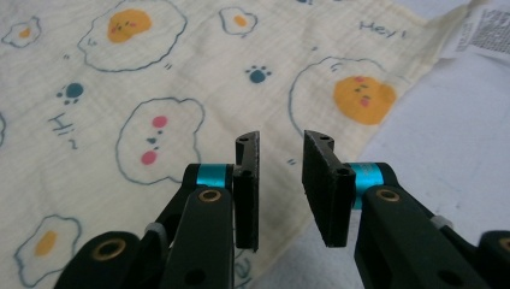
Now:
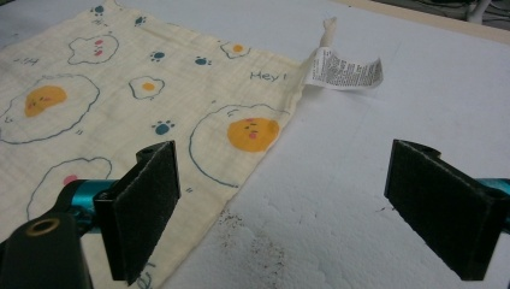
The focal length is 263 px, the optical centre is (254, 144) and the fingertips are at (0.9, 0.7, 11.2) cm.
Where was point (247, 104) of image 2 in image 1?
[353, 57]
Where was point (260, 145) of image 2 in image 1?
[373, 116]
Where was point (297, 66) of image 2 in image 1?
[421, 24]
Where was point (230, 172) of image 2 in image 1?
[338, 146]
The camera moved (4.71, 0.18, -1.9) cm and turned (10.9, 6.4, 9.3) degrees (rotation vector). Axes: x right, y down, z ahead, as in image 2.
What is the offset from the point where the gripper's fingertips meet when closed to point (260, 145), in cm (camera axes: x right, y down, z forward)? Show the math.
Match in image 1: (373, 116)
Lens distortion: small
With the camera's turn undone = (373, 116) rotated by (-10.9, -6.4, -9.3) degrees = (337, 150)
Disparity in x = 337 - 260 = 77 px
Pixels from centre = 337 - 254 = 83 px
Depth = (focal length · move right - pixels from centre · move ahead) / disparity = (263 · 4.71 - 83 · (-1.9)) / 77 = (1238.73 - (-157.7)) / 77 = 1396.43 / 77 = 18.1 cm
Right of the camera = (x - centre x) · depth / focal length = (260 - 254) · 18.1 / 263 = 0.4 cm
Down from the camera = (y - centre y) · depth / focal length = (145 - 144) · 18.1 / 263 = 0.1 cm
From the fingertips = (right, down, depth) - fingertips = (0.4, 0.1, 18.1) - (0.9, 0.7, 11.2) = (-0.5, -0.6, 6.9) cm
If I closed now, would that point be between the fingertips? no
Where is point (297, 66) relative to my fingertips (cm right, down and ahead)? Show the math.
Match in image 1: (421, 24)
Lens distortion: small
With the camera's turn undone = (421, 24) rotated by (-10.9, -6.4, -9.3) degrees = (358, 65)
Disparity in x = 358 - 297 = 61 px
Pixels from centre = 358 - 254 = 104 px
Depth = (focal length · move right - pixels from centre · move ahead) / disparity = (263 · 4.71 - 104 · (-1.9)) / 61 = (1238.73 - (-197.6)) / 61 = 1436.33 / 61 = 23.5 cm
Right of the camera = (x - centre x) · depth / focal length = (297 - 254) · 23.5 / 263 = 3.8 cm
Down from the camera = (y - centre y) · depth / focal length = (66 - 144) · 23.5 / 263 = -7.0 cm
From the fingertips = (right, down, depth) - fingertips = (3.8, -7.0, 23.5) - (0.9, 0.7, 11.2) = (2.9, -7.7, 12.3) cm
If I closed now, would that point be between the fingertips? no
